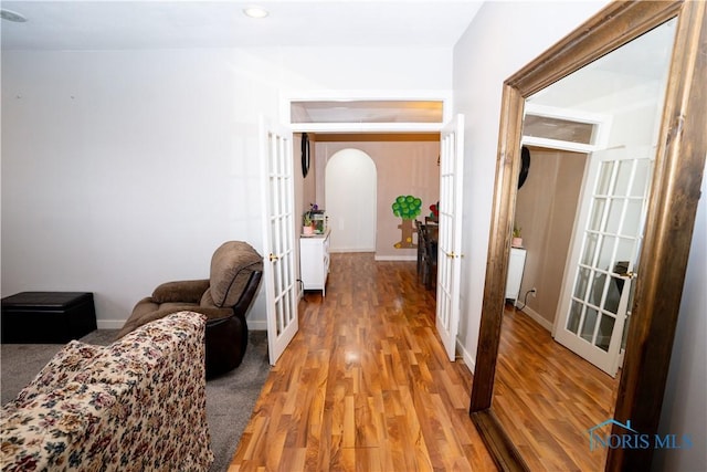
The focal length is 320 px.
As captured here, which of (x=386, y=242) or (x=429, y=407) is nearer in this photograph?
(x=429, y=407)

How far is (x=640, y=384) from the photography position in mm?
983

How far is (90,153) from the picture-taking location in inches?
123

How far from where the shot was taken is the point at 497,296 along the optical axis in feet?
6.28

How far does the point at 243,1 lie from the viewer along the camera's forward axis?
86.5 inches

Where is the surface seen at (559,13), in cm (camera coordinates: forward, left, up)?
(149, -95, 102)

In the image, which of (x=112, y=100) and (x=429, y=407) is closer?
(x=429, y=407)

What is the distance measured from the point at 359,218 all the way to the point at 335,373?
4.91 metres

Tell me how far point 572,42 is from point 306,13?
1.79m

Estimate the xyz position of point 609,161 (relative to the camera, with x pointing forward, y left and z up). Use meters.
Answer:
(1.20, -0.94, 0.27)

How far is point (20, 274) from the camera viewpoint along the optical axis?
130 inches

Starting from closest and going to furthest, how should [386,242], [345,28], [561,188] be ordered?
1. [561,188]
2. [345,28]
3. [386,242]

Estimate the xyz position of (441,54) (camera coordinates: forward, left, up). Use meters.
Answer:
(2.93, -0.79, 1.63)

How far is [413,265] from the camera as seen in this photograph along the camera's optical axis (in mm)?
6145

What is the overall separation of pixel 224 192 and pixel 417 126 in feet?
6.36

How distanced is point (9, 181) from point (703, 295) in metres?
4.95

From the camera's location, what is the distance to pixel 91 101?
120 inches

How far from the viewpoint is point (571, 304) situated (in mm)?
1404

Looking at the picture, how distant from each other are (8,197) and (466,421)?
14.8ft

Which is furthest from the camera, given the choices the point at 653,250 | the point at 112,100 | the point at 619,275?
the point at 112,100

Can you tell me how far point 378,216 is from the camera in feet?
21.4

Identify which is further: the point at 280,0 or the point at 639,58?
the point at 280,0

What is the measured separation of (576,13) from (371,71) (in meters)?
1.83
